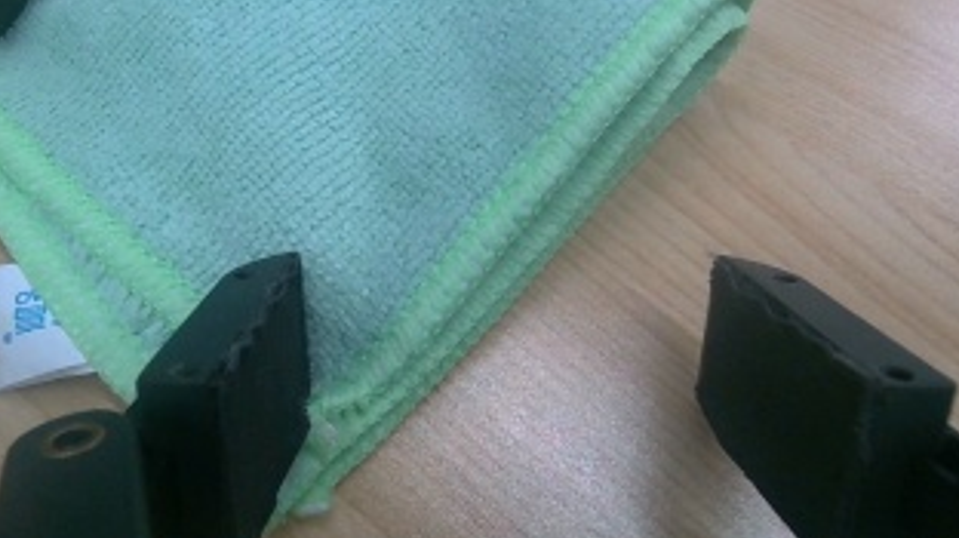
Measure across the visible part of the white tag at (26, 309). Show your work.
Actual span ≈ 1.8 cm
Edge pixels: (17, 265), (42, 382)
Apparent span = √((42 − 17)² + (382 − 265)²) = 120 px
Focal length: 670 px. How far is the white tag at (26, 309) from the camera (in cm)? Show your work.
Distance = focal length × actual span / apparent span = 670 × 1.8 / 120 = 10.1 cm
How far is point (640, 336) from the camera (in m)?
0.11
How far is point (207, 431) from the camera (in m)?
0.06
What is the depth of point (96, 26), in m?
0.12
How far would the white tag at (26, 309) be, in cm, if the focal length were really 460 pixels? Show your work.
Distance = focal length × actual span / apparent span = 460 × 1.8 / 120 = 6.9 cm
